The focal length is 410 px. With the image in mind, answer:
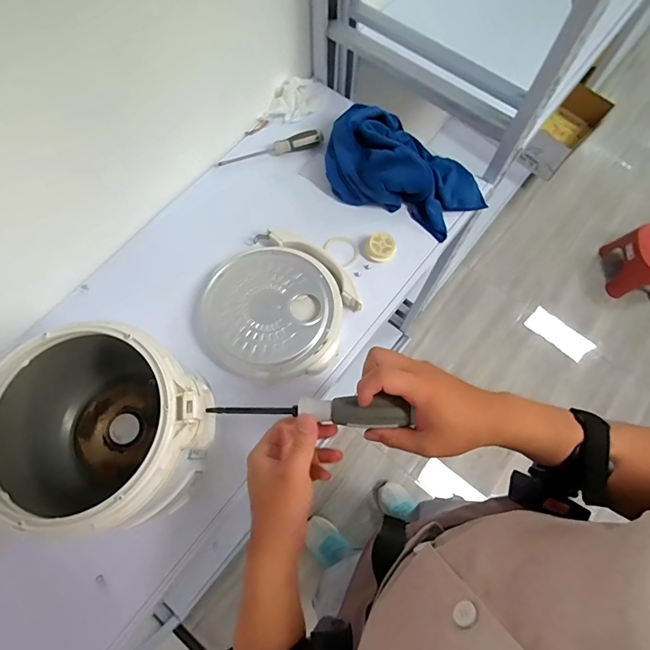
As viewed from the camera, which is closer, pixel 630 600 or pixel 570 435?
pixel 630 600

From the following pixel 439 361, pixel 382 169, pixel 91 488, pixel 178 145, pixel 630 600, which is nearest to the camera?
pixel 630 600

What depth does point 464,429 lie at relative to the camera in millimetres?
368

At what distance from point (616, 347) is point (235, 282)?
173.6 cm

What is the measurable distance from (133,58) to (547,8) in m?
0.641

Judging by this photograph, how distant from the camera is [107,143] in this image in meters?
0.738

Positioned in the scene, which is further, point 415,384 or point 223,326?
point 223,326

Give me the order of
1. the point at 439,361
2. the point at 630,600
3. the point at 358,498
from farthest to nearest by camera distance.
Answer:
the point at 439,361 → the point at 358,498 → the point at 630,600

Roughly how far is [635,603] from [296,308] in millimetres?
472

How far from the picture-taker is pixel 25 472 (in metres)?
0.418

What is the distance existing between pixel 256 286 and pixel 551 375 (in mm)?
1626

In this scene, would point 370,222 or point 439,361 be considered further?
point 439,361

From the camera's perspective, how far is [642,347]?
1.681 m

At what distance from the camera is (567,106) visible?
72.85 inches

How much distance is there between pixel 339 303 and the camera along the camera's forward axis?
61.6cm

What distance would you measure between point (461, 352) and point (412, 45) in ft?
4.224

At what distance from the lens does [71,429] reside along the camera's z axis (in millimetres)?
497

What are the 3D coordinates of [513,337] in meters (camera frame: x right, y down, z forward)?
(0.827, 0.054, 1.820)

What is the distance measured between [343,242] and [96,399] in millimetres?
421

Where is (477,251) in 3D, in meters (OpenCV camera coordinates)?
(0.641, -0.308, 1.741)

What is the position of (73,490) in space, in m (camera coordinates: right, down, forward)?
(-0.281, 0.185, 0.462)

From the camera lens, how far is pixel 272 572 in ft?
1.119

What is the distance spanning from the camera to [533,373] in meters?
1.807
